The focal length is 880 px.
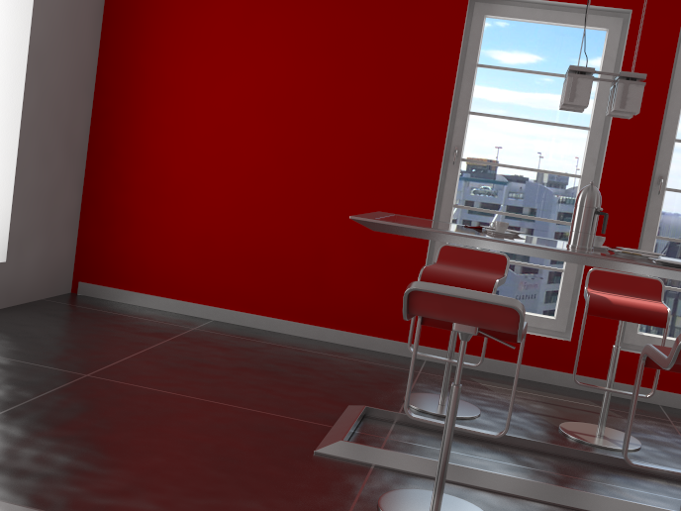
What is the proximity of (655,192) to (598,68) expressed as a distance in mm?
869

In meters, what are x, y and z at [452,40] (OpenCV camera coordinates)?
(0.72, -1.39, 5.70)

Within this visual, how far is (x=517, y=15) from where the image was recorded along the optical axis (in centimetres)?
571

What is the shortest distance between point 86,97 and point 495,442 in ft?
12.2

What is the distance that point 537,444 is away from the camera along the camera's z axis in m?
4.17

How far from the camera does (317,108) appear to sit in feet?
19.3

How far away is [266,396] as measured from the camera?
173 inches

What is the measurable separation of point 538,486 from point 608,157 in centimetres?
269

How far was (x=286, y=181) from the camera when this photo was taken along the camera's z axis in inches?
235

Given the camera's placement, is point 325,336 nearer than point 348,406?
No

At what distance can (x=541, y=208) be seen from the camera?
5785 mm

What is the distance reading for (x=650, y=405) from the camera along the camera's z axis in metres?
5.55

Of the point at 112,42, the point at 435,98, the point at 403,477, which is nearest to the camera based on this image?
the point at 403,477

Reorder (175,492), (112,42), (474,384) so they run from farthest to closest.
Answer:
(112,42)
(474,384)
(175,492)

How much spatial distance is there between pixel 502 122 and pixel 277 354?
2.11 m

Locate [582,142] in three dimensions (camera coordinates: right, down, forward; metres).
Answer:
(1.56, -0.73, 5.71)

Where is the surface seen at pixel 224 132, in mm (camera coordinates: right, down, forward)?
(-800, -846, 6026)

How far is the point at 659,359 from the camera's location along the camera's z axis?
9.56 feet

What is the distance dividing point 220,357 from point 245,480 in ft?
6.23

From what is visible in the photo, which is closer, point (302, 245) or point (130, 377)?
point (130, 377)

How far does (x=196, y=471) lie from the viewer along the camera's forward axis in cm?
323

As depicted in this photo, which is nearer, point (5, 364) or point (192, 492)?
point (192, 492)

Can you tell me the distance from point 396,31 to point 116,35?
197 cm
